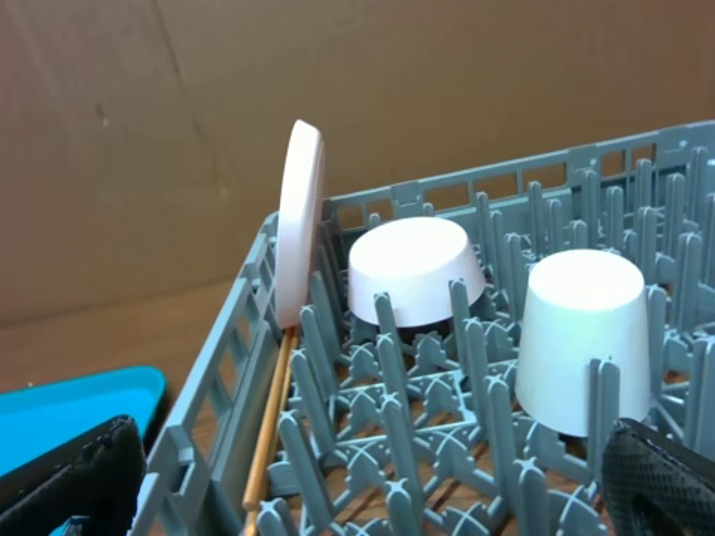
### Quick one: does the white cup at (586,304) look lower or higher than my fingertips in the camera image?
Higher.

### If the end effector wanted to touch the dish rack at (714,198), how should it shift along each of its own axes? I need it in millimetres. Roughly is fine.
Right: 292 mm, down: 47 mm, forward: 329 mm.

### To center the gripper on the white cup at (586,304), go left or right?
Right.

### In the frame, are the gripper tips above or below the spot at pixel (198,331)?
Below.

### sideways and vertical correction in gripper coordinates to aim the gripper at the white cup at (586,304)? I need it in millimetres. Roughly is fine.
Right: 105 mm, down: 44 mm.

